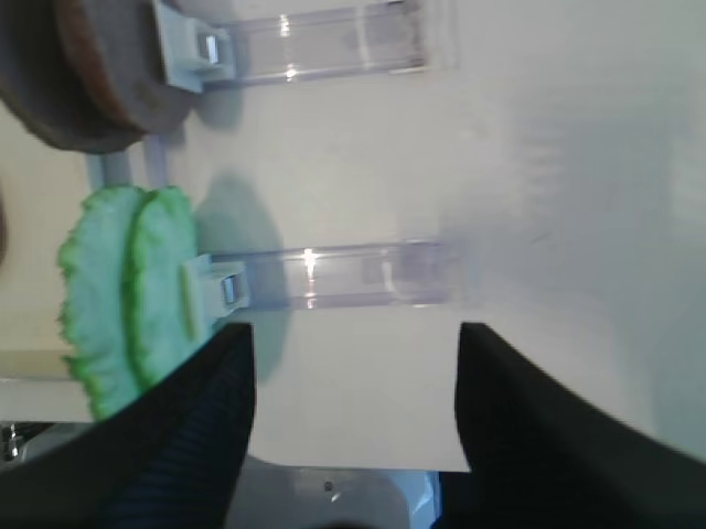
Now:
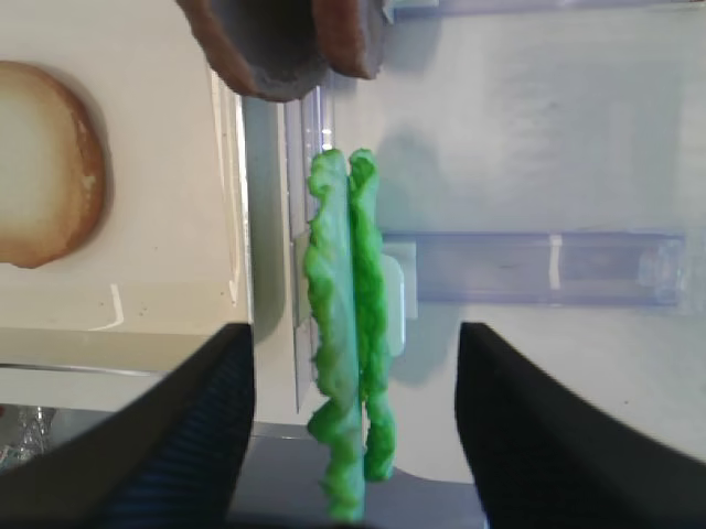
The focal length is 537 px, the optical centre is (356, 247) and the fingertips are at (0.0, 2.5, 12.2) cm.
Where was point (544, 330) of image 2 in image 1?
[353, 327]
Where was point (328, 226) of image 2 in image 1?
[88, 229]
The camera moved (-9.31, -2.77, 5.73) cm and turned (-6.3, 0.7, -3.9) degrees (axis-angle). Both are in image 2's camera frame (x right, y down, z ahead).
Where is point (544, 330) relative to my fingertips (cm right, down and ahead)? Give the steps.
Same point in image 1: (353, 327)
Lens distortion: small
With the camera's turn undone = (353, 327) rotated by (6.3, -0.7, 3.9) degrees = (343, 267)
Disparity in x = 343 - 544 = -201 px
Pixels from centre = 343 - 356 = -13 px
Depth = (focal length * move right - pixels from centre * move ahead) / disparity = (537 * (-9.31) - (-13) * 5.73) / (-201) = (-4999.47 - (-74.49)) / (-201) = -4924.98 / (-201) = 24.5 cm
Right of the camera = (x - centre x) * depth / focal length = (544 - 356) * 24.5 / 537 = 8.6 cm
Down from the camera = (y - centre y) * depth / focal length = (330 - 247) * 24.5 / 537 = 3.8 cm
Offset = (right, down, depth) - fingertips = (8.6, 3.8, 24.5) - (0.0, 2.5, 12.2) = (8.6, 1.3, 12.3) cm
Between the fingers? no
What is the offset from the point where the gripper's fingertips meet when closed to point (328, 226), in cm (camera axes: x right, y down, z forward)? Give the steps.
Same point in image 1: (88, 229)
Lens distortion: small
With the camera's turn undone = (88, 229) rotated by (6.3, -0.7, 3.9) degrees = (80, 150)
Disparity in x = 80 - 328 = -248 px
Pixels from centre = 80 - 356 = -276 px
Depth = (focal length * move right - pixels from centre * move ahead) / disparity = (537 * (-9.31) - (-276) * 5.73) / (-248) = (-4999.47 - (-1581.48)) / (-248) = -3417.99 / (-248) = 13.8 cm
Right of the camera = (x - centre x) * depth / focal length = (328 - 356) * 13.8 / 537 = -0.7 cm
Down from the camera = (y - centre y) * depth / focal length = (226 - 247) * 13.8 / 537 = -0.5 cm
Offset = (right, down, depth) - fingertips = (-0.7, -0.5, 13.8) - (0.0, 2.5, 12.2) = (-0.7, -3.0, 1.6) cm
Between the fingers? no
